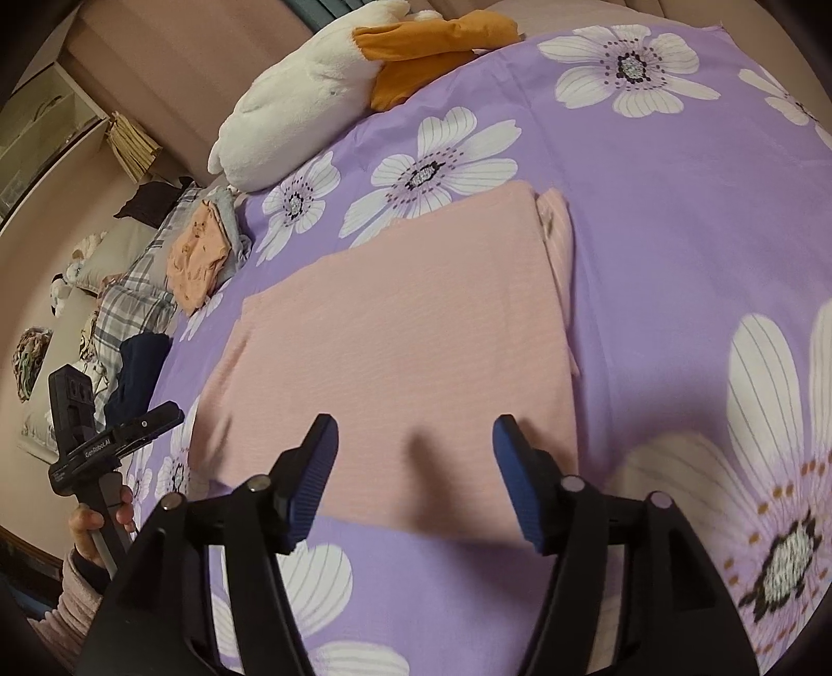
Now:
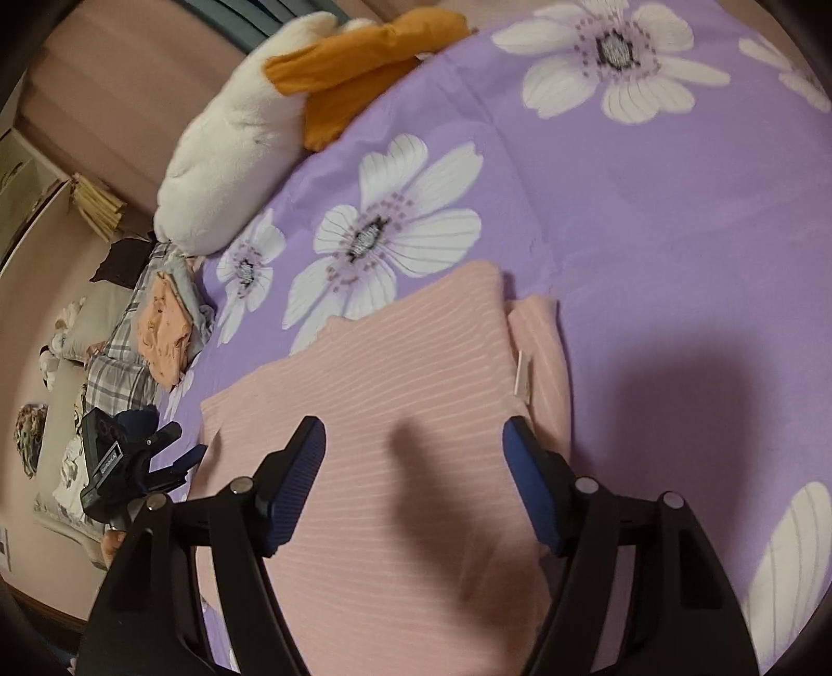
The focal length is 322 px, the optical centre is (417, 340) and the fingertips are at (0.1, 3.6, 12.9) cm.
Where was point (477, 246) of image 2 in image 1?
[514, 178]
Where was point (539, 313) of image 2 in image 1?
[560, 203]
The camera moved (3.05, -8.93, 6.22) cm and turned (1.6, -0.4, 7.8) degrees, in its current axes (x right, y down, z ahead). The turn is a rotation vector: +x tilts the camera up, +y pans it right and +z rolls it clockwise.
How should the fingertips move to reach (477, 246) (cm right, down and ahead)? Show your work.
In image 1: (514, 178)
Lens distortion: too large to triangulate
Depth by eye ≈ 19.2 cm
Right of the camera ≈ 3.7 cm
Down from the camera ≈ -5.9 cm
From the fingertips = (right, down, depth) - fingertips = (3.7, -5.9, 19.2) - (0.1, 3.6, 12.9) = (3.6, -9.5, 6.3) cm
Would closing now pinch that exact spot? no
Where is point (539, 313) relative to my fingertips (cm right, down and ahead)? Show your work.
In image 1: (560, 203)
Lens distortion: too large to triangulate
Depth by eye ≈ 12.6 cm
Right of the camera ≈ 5.0 cm
Down from the camera ≈ -1.1 cm
From the fingertips = (right, down, depth) - fingertips = (5.0, -1.1, 12.6) - (0.1, 3.6, 12.9) = (4.9, -4.7, -0.3) cm
Would closing now pinch that exact spot? no
